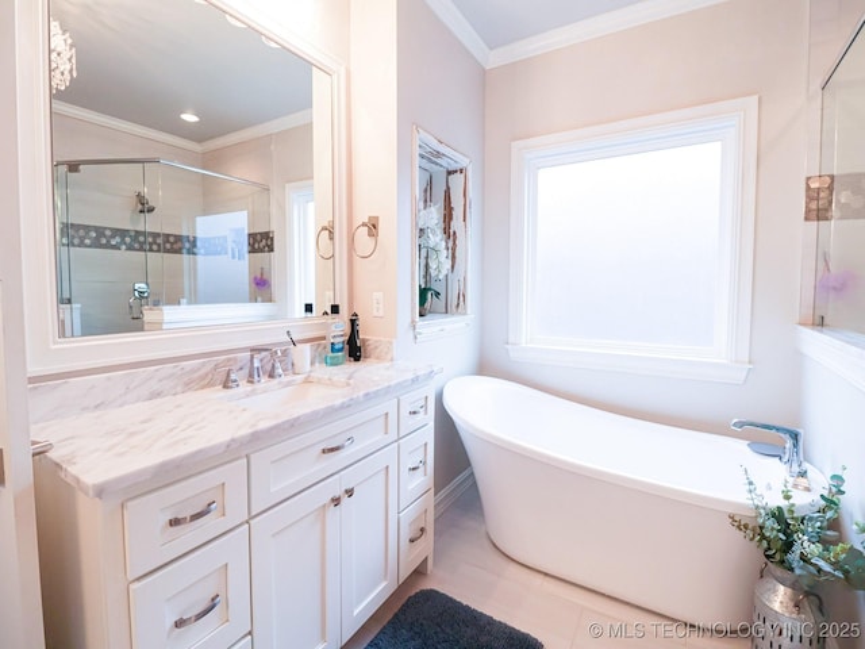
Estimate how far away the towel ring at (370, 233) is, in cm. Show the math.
Edges: (368, 216), (368, 259)
True size: about 20.8 cm
Size in pixels = 259 - 216 = 43 px
Focal length: about 400 px
Depth = focal length * true size / size in pixels = 400 * 20.8 / 43 = 193.5 cm
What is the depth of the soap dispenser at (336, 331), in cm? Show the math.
Edges: (335, 304), (335, 366)
True size: about 28.6 cm
Size in pixels = 366 - 304 = 62 px
Depth = focal length * true size / size in pixels = 400 * 28.6 / 62 = 184.5 cm
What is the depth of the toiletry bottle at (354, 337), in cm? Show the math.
Edges: (353, 312), (356, 361)
True size: about 24.2 cm
Size in pixels = sqrt((356 - 353)^2 + (361 - 312)^2) = 49 px
Depth = focal length * true size / size in pixels = 400 * 24.2 / 49 = 197.6 cm
